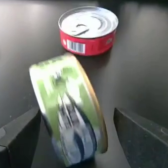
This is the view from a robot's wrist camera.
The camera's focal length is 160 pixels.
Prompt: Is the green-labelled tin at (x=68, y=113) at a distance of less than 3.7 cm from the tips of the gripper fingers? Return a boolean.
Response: True

